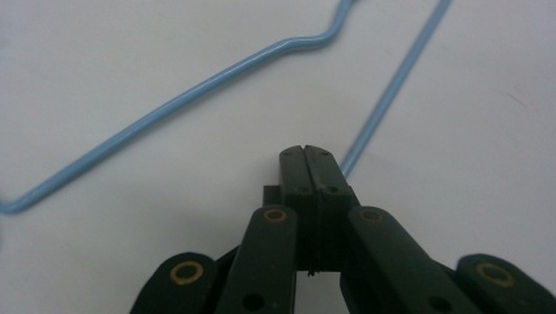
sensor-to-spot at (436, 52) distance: 12.6 cm
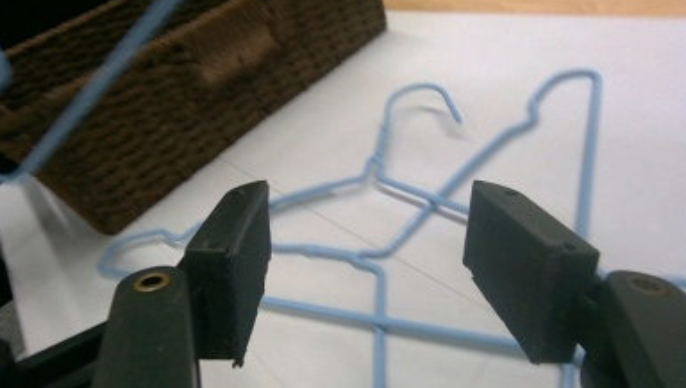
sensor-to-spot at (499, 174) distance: 24.9 cm
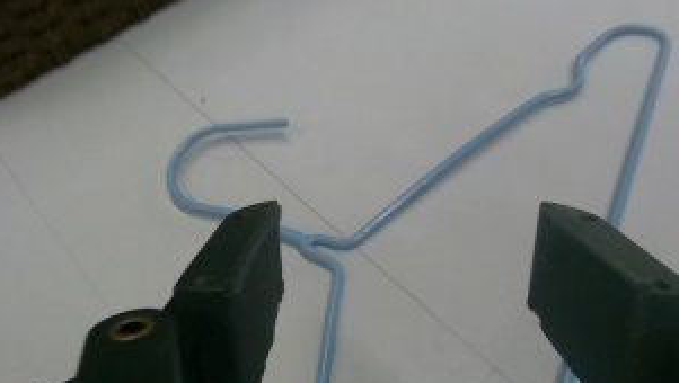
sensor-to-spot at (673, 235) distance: 19.6 cm
